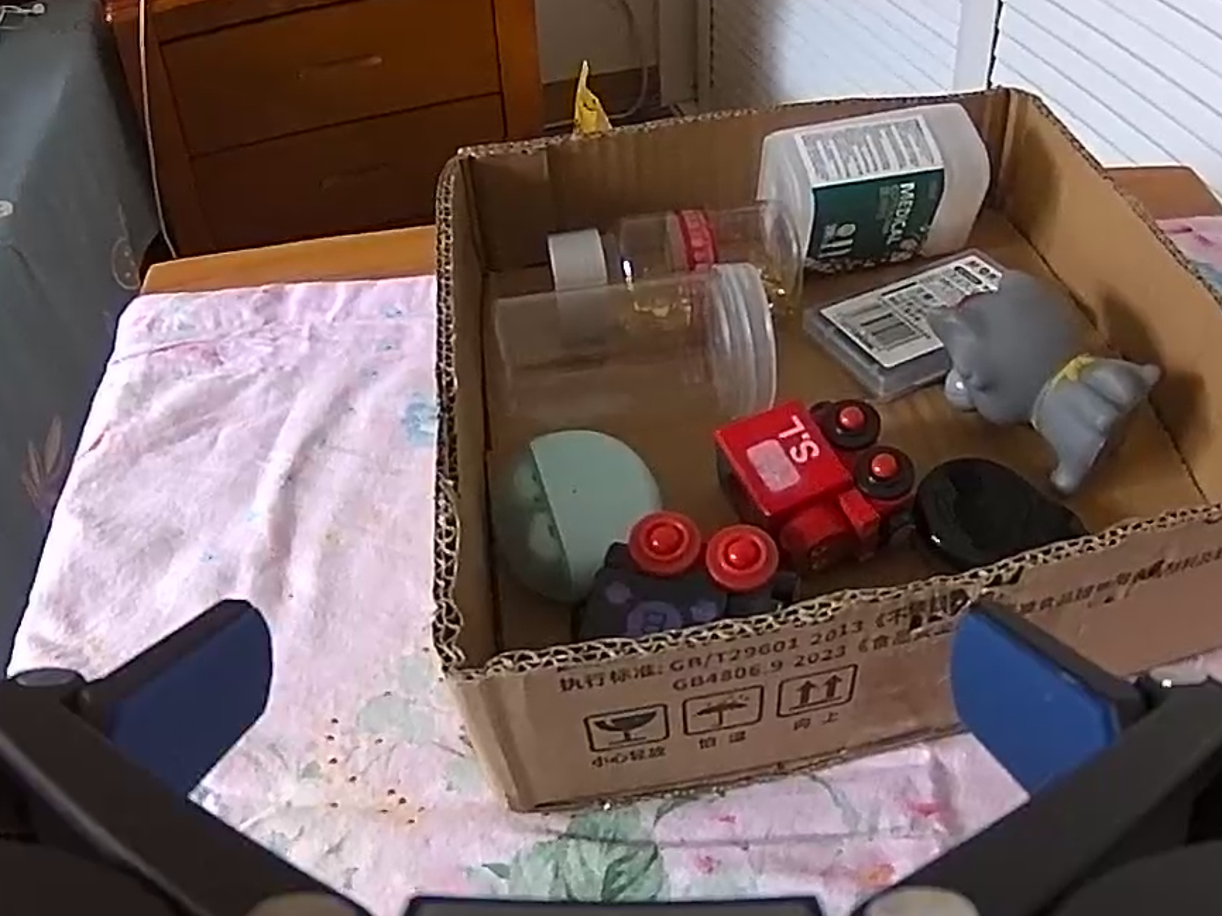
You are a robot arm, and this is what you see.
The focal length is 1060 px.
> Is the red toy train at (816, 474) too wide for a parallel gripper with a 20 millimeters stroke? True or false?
True.
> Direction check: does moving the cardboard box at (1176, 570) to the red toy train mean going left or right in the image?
Left.
